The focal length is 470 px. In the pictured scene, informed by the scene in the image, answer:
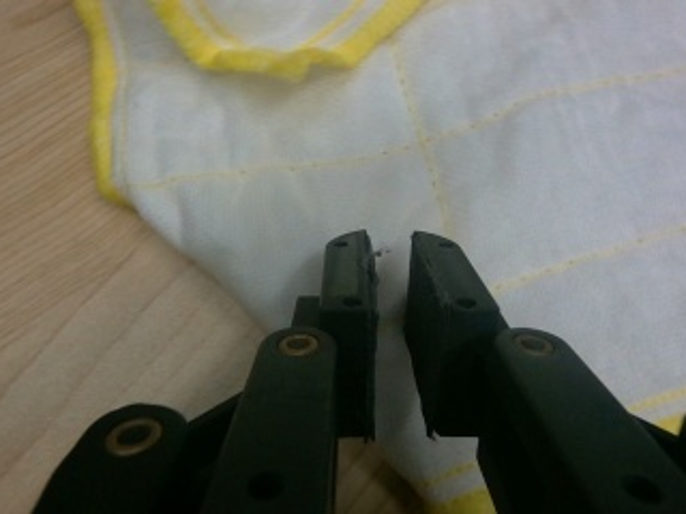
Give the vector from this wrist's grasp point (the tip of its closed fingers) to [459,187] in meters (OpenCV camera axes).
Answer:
(0.021, -0.026, 0.012)

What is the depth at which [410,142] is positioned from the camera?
131 millimetres

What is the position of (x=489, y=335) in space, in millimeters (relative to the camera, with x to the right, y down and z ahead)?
(24, 13, 74)

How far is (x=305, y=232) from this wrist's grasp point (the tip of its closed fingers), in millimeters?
26

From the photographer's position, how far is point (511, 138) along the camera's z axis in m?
0.130

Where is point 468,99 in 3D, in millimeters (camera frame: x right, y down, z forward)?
(37, -46, 135)

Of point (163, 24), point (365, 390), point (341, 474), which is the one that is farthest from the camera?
point (163, 24)

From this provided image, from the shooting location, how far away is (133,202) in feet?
0.415

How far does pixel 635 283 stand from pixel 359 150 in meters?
0.079

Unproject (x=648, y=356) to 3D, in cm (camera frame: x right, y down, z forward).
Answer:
(7.2, 2.4, 10.9)

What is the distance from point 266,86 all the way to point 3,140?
78mm

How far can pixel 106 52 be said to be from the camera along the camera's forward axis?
14.4cm

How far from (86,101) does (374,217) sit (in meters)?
0.093

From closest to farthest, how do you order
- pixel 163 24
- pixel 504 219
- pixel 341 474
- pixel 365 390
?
pixel 365 390 → pixel 341 474 → pixel 504 219 → pixel 163 24

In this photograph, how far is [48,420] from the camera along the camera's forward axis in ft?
0.354

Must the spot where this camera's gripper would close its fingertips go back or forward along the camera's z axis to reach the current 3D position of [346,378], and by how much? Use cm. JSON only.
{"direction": "back", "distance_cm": 3.6}

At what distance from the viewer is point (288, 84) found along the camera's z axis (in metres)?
0.138

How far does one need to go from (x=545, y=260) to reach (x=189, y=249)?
0.091m

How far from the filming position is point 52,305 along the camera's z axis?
117mm

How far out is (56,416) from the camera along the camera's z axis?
10.8cm

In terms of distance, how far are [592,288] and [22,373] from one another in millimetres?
141

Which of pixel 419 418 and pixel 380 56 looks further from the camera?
pixel 380 56

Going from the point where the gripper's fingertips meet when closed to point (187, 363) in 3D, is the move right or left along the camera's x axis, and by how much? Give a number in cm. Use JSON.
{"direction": "left", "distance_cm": 4.7}

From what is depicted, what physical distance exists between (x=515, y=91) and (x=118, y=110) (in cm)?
11.7

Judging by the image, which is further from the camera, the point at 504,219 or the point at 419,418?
the point at 504,219

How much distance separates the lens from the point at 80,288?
0.389 feet

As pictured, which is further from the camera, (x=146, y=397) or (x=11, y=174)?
(x=11, y=174)
